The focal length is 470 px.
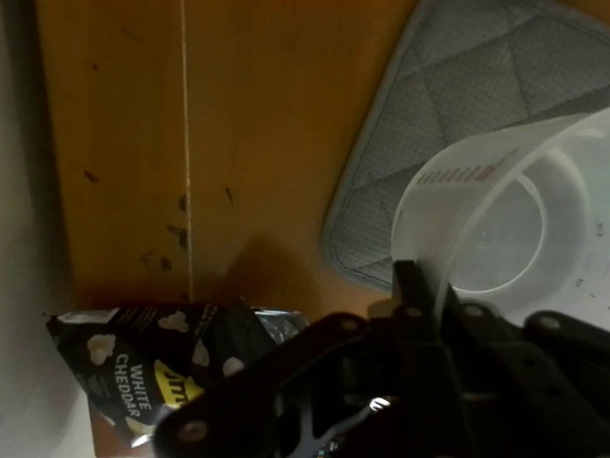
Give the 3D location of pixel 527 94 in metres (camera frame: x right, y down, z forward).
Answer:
(0.138, -0.083, 0.281)

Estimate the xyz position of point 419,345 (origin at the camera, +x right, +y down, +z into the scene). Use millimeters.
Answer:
(26, 26, 103)

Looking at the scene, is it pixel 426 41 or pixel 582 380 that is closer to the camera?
pixel 582 380

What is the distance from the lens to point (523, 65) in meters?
0.275

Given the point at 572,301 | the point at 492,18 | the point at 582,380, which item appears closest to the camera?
the point at 582,380

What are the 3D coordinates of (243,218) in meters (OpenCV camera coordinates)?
(-0.041, -0.007, 0.315)

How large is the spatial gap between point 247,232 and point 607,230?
210 millimetres

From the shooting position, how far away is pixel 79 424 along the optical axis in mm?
396

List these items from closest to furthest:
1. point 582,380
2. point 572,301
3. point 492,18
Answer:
point 582,380 < point 572,301 < point 492,18

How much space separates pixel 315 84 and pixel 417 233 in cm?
15.1

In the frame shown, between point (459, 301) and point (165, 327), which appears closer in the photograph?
point (459, 301)

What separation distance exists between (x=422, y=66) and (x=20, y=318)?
0.302 meters

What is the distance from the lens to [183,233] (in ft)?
1.051

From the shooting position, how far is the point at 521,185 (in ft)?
0.686

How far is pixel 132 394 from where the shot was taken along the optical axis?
0.295 metres

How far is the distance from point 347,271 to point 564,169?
0.538ft

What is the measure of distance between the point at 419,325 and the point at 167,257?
0.242m

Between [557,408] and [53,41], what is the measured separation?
0.306 meters

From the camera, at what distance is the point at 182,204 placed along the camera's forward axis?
313mm

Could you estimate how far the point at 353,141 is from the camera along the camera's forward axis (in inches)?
11.60

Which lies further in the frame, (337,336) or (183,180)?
(183,180)

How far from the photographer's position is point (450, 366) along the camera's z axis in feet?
0.312

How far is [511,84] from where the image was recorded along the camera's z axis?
279mm
